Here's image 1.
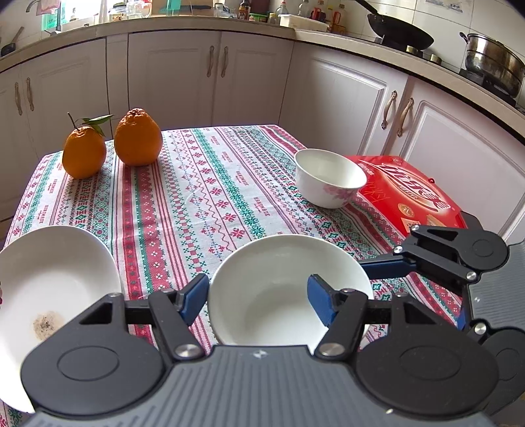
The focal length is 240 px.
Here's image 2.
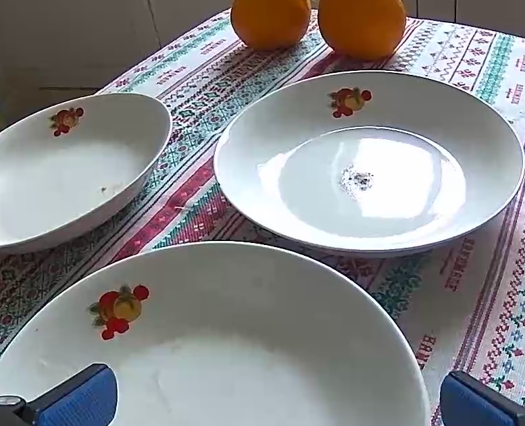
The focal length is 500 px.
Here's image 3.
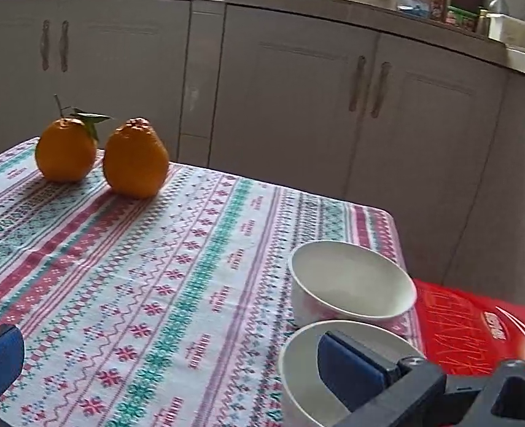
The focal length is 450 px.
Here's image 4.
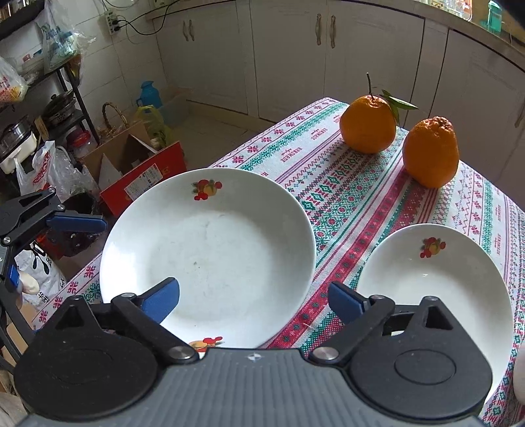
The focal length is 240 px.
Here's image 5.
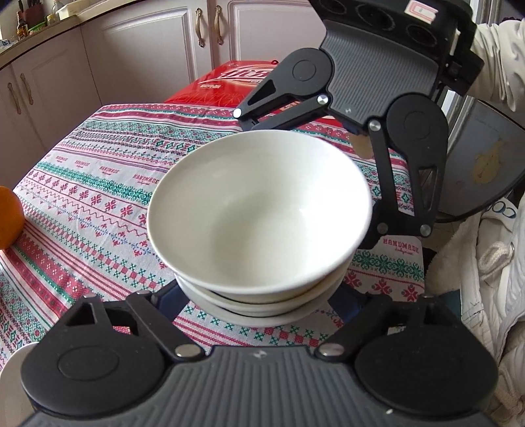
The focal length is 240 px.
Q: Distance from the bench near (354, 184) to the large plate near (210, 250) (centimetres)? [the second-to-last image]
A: 18.0
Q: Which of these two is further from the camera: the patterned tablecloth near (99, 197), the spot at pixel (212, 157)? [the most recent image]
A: patterned tablecloth near (99, 197)
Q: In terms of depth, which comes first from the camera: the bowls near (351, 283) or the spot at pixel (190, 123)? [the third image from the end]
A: bowls near (351, 283)
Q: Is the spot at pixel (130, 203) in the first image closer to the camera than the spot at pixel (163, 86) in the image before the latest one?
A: yep
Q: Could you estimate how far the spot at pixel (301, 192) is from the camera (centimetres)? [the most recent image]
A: 15.6
